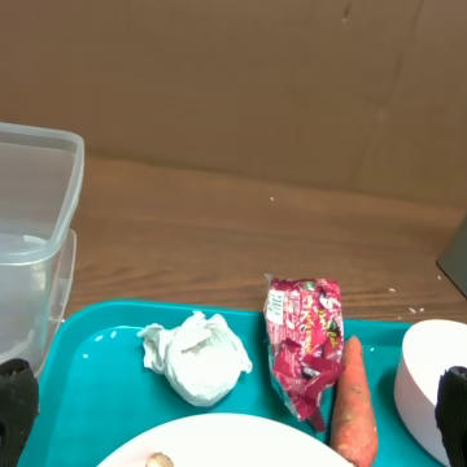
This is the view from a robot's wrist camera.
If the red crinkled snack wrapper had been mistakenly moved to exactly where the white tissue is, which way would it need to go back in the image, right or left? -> right
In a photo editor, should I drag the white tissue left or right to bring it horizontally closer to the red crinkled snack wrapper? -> right
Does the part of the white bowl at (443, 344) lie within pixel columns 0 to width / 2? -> no
